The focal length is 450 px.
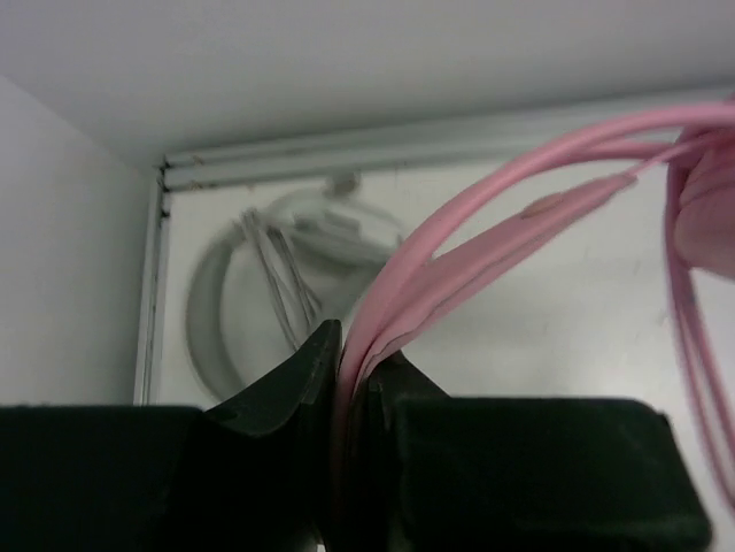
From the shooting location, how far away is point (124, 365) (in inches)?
19.19

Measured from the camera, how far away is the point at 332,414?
10.1 cm

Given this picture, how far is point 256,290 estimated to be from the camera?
1.408 feet

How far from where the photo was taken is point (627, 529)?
28 mm

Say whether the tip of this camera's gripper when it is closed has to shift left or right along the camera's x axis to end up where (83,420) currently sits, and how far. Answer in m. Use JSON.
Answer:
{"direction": "left", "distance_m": 0.016}

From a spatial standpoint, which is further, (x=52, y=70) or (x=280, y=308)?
(x=52, y=70)

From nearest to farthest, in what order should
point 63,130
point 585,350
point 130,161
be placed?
point 585,350
point 63,130
point 130,161

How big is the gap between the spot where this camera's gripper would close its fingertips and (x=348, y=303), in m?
0.175

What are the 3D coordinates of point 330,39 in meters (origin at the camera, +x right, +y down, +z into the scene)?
(-0.035, -0.207, 0.382)

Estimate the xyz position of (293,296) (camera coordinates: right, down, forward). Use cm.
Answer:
(-5.9, 1.1, 34.5)

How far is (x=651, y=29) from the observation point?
37.8cm

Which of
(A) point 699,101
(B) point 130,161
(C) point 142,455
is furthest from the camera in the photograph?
(B) point 130,161

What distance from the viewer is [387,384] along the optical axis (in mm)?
90

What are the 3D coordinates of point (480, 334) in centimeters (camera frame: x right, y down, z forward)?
(9.8, 4.6, 40.0)

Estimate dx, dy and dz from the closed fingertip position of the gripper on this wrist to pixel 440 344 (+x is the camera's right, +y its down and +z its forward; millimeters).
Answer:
(69, 40, 254)

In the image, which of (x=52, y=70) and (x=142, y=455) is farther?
(x=52, y=70)

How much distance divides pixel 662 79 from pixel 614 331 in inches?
10.08

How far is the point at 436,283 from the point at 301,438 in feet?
0.173

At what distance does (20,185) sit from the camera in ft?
1.325

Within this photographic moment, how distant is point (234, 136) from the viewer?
0.507m

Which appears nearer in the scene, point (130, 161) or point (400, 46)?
point (400, 46)

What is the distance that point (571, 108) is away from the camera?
0.447 m

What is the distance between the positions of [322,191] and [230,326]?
6.37 inches

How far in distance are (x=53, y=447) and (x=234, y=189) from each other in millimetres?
483

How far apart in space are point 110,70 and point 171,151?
0.405 ft

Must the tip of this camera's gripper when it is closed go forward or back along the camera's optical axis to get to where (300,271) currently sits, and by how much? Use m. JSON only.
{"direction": "forward", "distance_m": 0.200}

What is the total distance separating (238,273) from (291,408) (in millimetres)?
363
